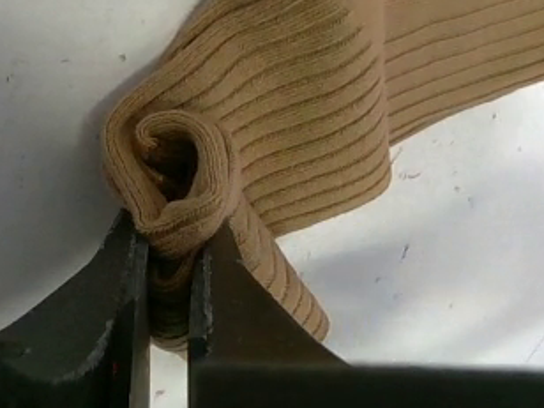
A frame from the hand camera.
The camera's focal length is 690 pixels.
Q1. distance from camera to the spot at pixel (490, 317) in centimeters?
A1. ~38.4 centimeters

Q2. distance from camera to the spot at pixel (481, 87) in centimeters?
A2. ~23.4 centimeters

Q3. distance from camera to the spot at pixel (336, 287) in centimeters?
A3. ~25.0 centimeters

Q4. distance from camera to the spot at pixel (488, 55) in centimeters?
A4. ~22.8 centimeters

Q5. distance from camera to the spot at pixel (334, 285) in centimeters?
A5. ~24.9 centimeters

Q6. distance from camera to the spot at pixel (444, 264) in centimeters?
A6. ~30.8 centimeters

